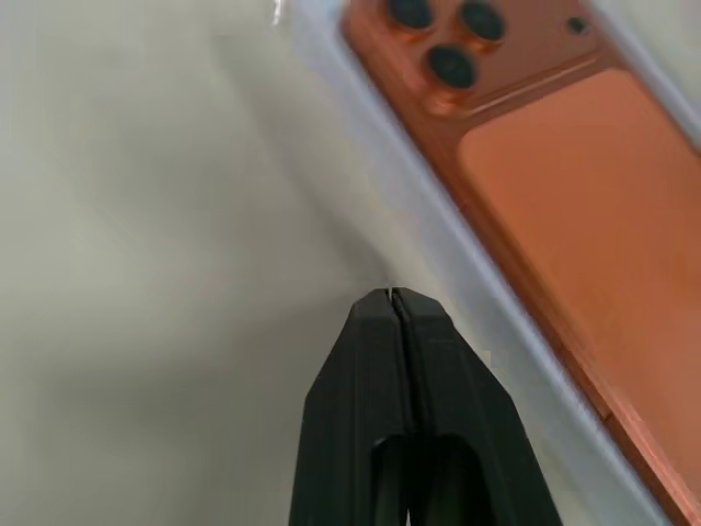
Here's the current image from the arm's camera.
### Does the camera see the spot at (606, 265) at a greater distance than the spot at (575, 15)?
no

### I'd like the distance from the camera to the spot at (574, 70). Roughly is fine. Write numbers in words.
eleven centimetres

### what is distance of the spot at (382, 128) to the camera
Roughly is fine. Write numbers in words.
ten centimetres

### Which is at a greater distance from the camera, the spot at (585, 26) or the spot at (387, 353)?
the spot at (585, 26)

